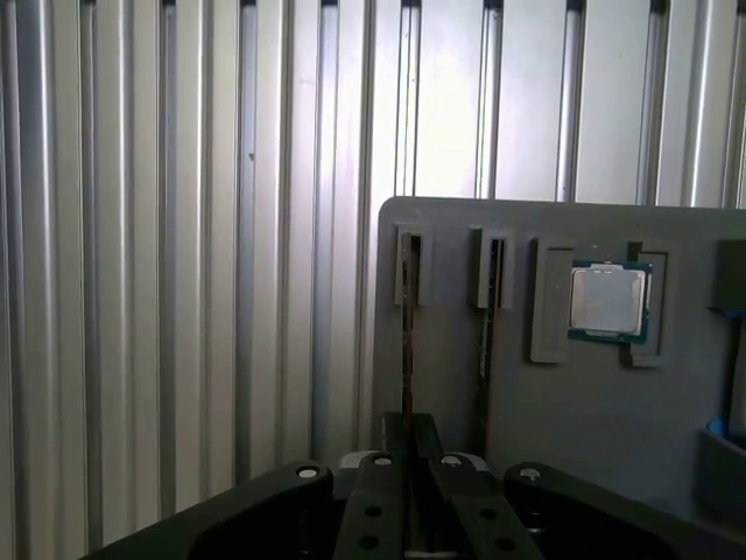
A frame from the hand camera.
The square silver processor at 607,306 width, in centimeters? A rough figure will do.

3

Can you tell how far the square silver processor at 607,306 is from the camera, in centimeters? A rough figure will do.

21

